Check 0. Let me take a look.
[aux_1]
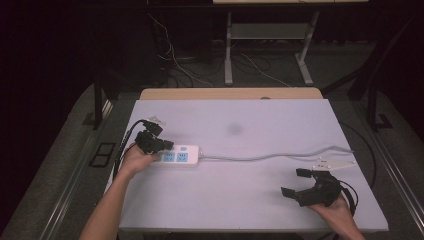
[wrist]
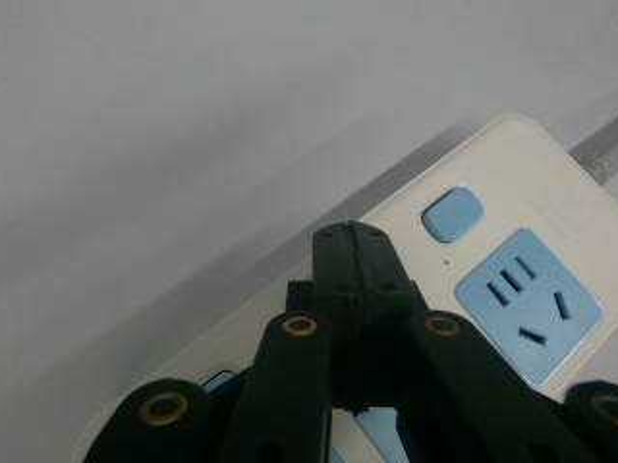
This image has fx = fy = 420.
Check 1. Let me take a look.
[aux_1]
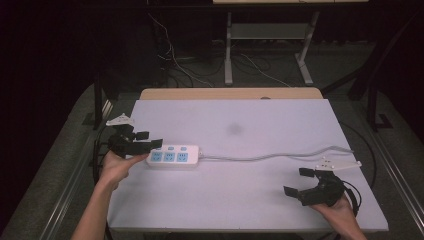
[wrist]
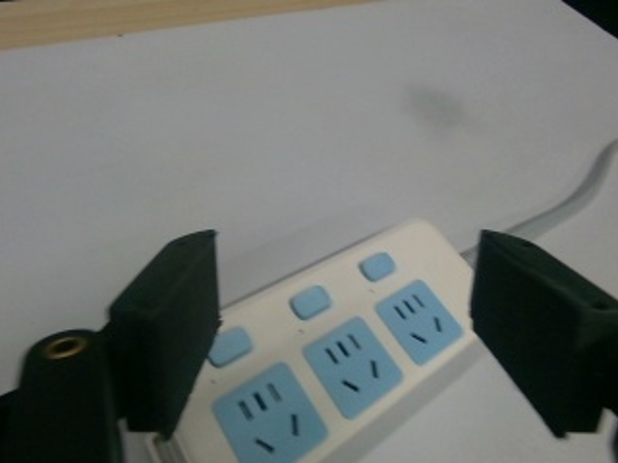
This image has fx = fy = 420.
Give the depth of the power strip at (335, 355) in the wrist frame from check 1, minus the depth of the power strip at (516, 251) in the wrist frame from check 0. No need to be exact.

6 centimetres

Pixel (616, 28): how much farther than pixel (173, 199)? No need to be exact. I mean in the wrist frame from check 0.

6 centimetres

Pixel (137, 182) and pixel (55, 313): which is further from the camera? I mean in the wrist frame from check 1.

pixel (137, 182)

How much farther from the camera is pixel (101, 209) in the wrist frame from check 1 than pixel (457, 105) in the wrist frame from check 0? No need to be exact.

5 centimetres

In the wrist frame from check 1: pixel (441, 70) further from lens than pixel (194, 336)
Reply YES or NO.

YES

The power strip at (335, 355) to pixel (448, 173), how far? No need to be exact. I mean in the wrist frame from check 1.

19 centimetres

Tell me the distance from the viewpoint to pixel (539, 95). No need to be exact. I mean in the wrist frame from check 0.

18 centimetres

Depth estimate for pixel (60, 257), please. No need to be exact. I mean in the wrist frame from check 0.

13 centimetres

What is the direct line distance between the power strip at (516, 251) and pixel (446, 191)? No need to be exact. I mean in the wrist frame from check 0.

3 centimetres

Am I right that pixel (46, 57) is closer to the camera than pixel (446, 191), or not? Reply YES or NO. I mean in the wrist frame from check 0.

NO

